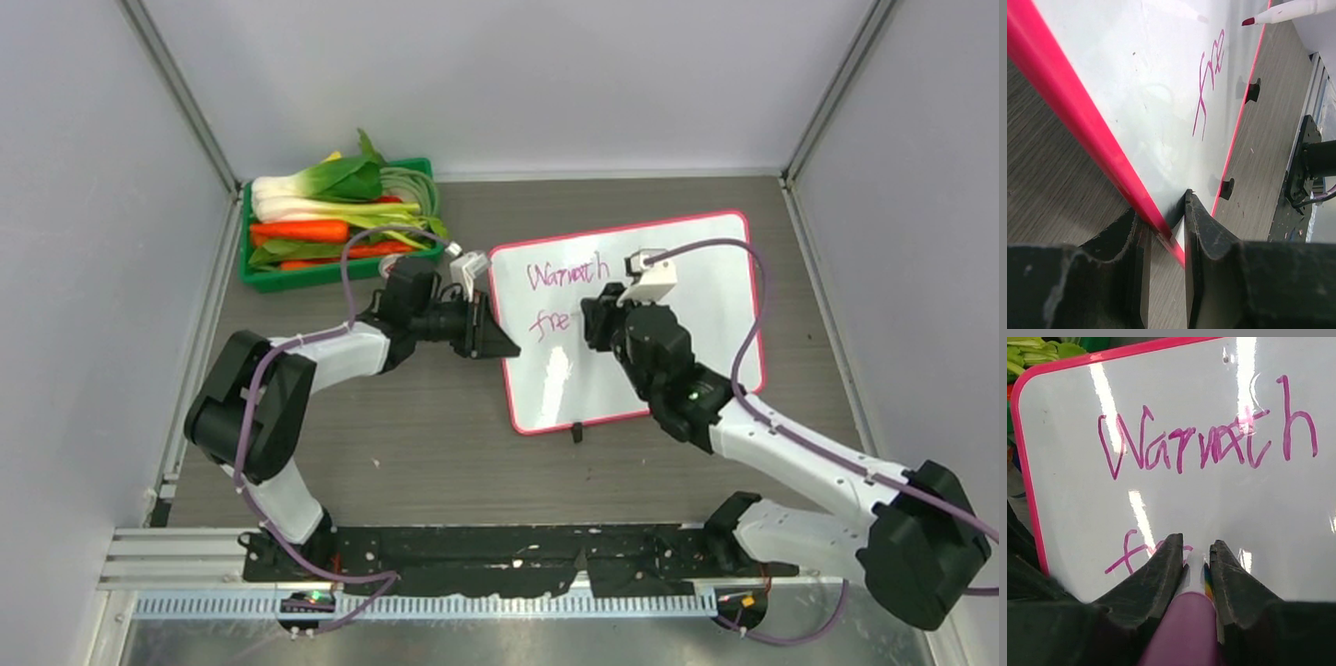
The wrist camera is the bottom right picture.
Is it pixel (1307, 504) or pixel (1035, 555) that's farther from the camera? pixel (1035, 555)
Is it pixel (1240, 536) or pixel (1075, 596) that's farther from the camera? pixel (1075, 596)
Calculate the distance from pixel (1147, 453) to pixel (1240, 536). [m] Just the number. 0.073
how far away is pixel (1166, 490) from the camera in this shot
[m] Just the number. 0.216
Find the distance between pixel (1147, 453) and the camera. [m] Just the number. 0.217
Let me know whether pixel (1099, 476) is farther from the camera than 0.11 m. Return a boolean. true
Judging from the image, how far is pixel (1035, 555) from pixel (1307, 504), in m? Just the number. 0.185
